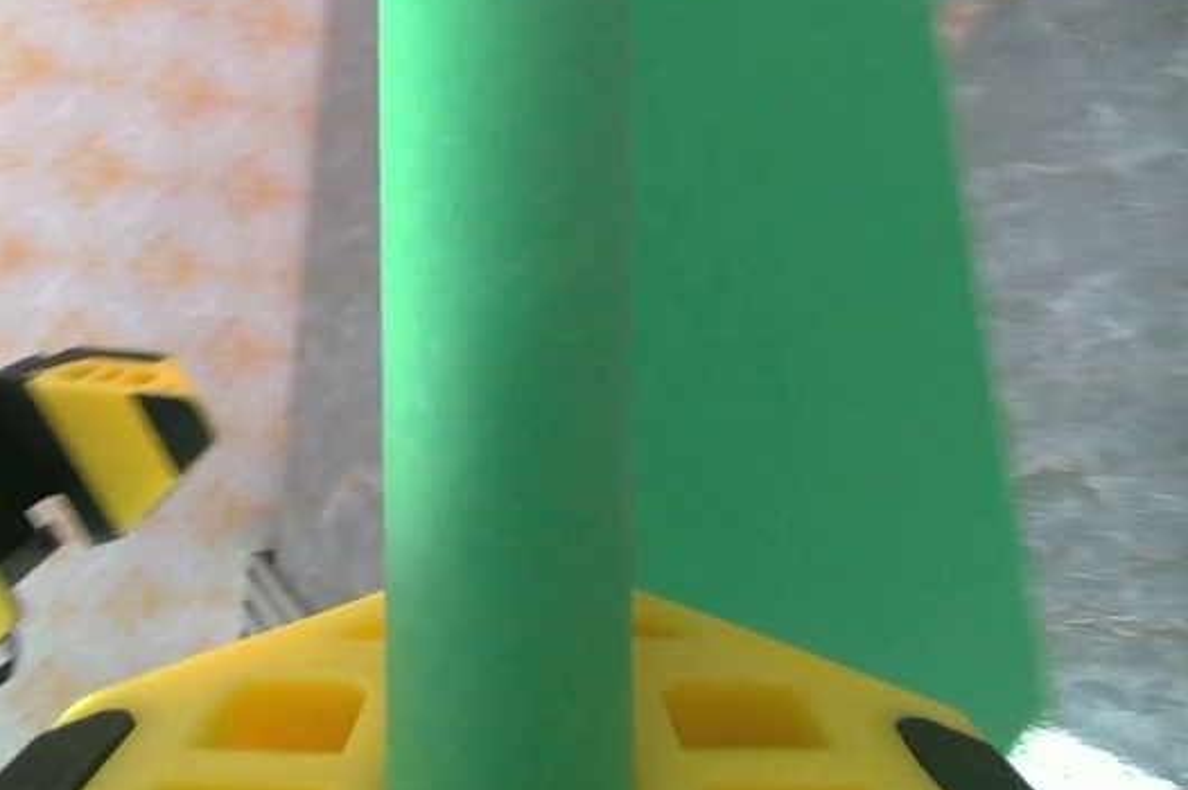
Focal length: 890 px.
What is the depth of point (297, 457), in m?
0.701
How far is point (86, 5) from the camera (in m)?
0.680
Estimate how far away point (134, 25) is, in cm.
69.9
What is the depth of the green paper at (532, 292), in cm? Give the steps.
Actual size ≈ 1.5 cm
Edge pixels: (382, 294), (628, 292)
Size in the image = √((628 − 382)² + (294 − 292)²) = 246 px
Distance = focal length × actual size / size in the image = 890 × 1.5 / 246 = 5.4 cm
